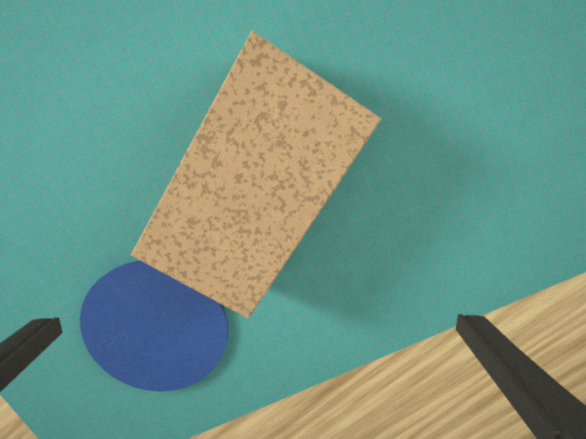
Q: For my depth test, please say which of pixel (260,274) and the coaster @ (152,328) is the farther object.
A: the coaster @ (152,328)
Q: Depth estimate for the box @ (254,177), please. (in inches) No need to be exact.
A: 6 inches
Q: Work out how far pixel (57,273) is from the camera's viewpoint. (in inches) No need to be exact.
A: 8 inches
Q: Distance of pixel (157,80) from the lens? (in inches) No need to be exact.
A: 7 inches
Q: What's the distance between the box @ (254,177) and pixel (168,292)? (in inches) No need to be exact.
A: 4 inches
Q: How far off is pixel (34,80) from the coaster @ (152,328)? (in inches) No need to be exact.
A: 6 inches
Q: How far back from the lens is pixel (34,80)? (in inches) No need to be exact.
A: 7 inches
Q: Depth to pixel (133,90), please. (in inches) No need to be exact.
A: 7 inches
